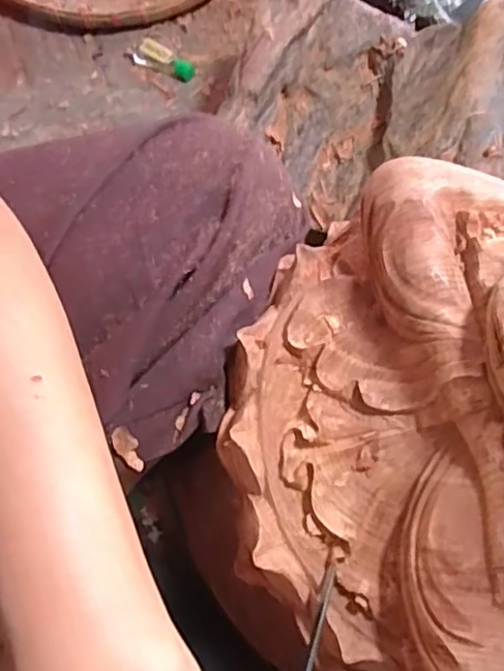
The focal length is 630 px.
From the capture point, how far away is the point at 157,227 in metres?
0.28

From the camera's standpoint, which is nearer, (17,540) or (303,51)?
(17,540)

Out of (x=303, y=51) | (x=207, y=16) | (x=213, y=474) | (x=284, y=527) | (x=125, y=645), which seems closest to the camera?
(x=125, y=645)

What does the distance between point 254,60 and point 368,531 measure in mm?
282

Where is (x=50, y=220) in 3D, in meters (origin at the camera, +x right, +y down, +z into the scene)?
(-0.088, -0.050, 0.281)

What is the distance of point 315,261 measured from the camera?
29.2 centimetres

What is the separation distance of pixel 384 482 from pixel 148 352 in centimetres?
10.9

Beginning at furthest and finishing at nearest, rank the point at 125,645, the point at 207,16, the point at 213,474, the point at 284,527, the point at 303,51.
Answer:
the point at 207,16 > the point at 303,51 > the point at 213,474 > the point at 284,527 > the point at 125,645

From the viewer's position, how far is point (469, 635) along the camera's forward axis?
0.20 m

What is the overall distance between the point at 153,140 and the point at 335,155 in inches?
6.76

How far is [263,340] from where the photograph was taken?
0.28m

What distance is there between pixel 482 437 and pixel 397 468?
0.133 ft

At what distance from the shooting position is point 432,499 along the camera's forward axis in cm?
22.7

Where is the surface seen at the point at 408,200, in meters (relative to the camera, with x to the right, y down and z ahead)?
(0.063, -0.054, 0.251)

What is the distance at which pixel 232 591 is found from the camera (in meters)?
0.32

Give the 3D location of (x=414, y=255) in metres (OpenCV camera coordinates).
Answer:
(0.064, -0.031, 0.244)

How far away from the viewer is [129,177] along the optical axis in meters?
0.29

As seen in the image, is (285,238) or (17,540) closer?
(17,540)

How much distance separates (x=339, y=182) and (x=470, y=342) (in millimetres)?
216

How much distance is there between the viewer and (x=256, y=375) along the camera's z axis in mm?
271

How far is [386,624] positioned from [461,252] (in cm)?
14.4

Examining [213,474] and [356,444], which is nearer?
[356,444]

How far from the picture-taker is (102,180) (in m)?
0.28
